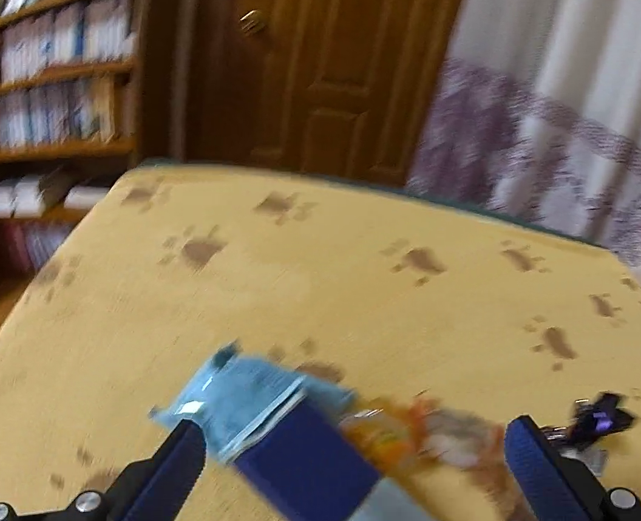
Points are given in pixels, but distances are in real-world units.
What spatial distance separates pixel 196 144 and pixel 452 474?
4.285 ft

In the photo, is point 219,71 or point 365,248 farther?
point 219,71

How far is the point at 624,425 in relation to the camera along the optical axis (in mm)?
150

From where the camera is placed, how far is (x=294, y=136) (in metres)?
1.231

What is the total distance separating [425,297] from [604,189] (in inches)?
19.14

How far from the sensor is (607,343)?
32.5 centimetres

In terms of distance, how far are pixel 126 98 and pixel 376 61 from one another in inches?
30.66

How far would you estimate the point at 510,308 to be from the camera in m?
0.346

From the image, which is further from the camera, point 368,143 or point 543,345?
point 368,143

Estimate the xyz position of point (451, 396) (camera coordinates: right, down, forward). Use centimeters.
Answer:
(9.7, 9.9, 25.0)

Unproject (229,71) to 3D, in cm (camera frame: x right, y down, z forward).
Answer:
(-31.0, -63.2, 110.6)

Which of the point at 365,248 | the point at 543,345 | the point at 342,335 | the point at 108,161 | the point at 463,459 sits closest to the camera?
the point at 463,459

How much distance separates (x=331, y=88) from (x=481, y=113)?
20.67 inches

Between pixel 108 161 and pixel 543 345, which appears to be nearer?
pixel 543 345

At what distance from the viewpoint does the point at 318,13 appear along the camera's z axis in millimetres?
994

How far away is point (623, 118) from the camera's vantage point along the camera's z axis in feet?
1.479

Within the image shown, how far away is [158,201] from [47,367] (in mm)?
241

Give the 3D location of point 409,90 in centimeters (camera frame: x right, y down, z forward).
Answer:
(27.7, -57.0, 112.4)

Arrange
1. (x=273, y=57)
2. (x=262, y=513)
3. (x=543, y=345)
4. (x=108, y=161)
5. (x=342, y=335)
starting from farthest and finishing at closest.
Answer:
1. (x=108, y=161)
2. (x=273, y=57)
3. (x=543, y=345)
4. (x=342, y=335)
5. (x=262, y=513)

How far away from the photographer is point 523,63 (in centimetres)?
68.1

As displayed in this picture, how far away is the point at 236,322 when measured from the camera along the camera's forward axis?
27.9 cm

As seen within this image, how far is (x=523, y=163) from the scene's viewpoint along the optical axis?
67.2 cm

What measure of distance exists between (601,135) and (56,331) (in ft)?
2.650
